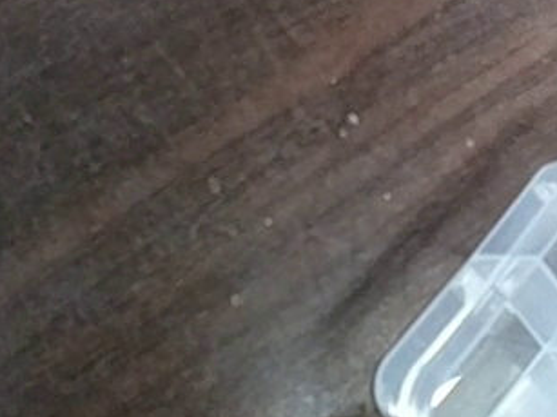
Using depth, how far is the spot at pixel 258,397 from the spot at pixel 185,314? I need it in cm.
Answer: 1.8cm.
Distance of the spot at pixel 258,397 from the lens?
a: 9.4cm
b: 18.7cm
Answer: a: 9.4cm
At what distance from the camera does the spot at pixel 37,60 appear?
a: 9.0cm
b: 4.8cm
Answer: a: 9.0cm
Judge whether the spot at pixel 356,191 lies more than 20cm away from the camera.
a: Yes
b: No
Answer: b: No
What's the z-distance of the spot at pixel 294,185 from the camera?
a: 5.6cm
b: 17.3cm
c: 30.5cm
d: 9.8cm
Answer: d: 9.8cm
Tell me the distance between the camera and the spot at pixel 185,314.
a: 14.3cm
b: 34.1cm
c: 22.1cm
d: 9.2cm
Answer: d: 9.2cm
